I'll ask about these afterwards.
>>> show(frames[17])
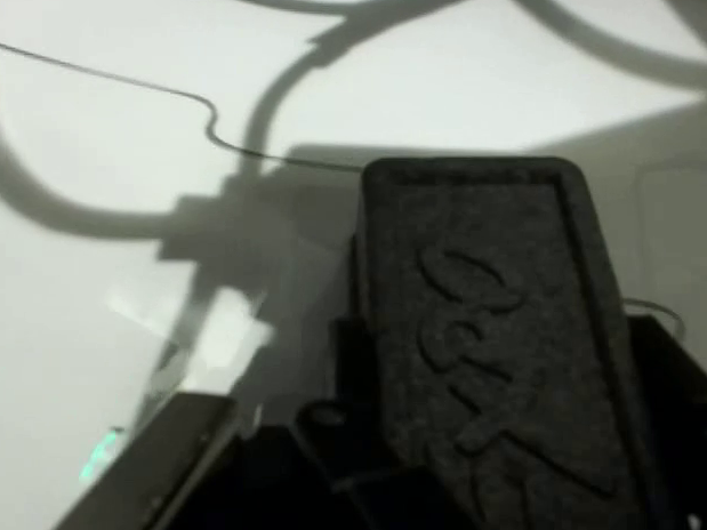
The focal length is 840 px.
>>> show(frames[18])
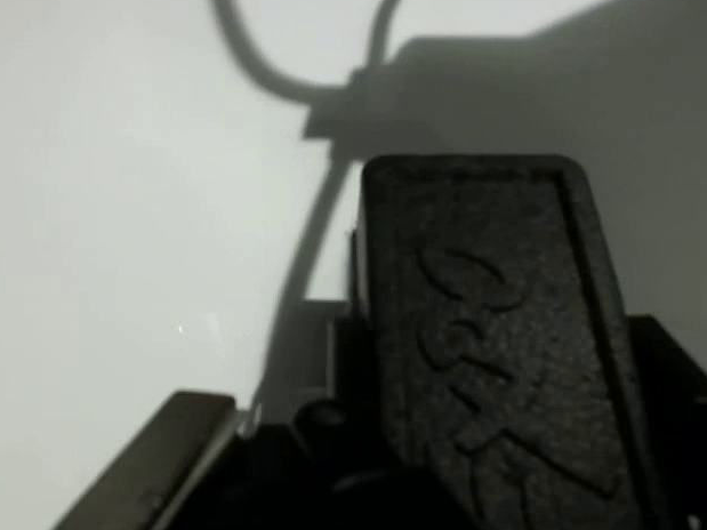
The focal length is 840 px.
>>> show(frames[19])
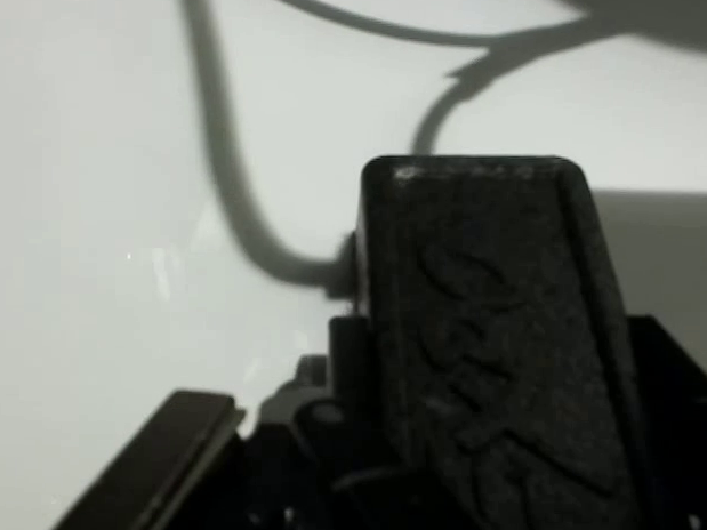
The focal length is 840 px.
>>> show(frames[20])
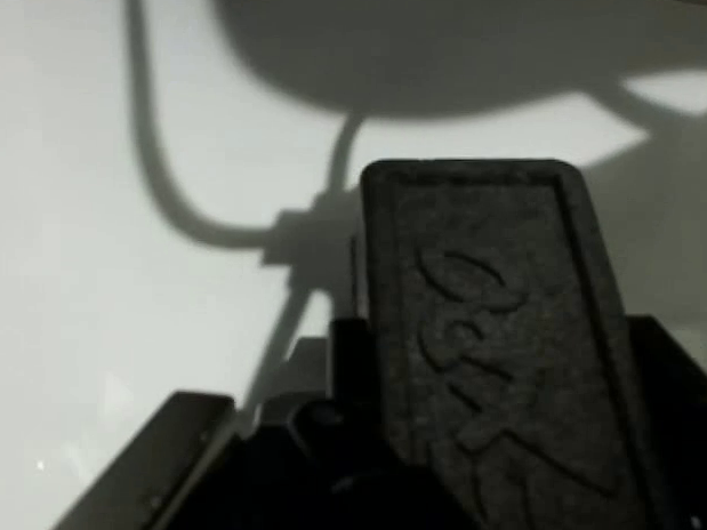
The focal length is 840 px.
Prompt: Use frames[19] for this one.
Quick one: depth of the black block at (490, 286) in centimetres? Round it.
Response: 16 centimeters, roughly.

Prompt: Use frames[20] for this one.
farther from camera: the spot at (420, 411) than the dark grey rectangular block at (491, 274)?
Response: Nope.

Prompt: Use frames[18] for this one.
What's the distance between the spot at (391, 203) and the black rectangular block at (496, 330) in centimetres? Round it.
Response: Approximately 3 centimeters.

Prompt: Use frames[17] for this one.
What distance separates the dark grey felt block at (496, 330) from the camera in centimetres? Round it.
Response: The dark grey felt block at (496, 330) sits about 15 centimeters away.

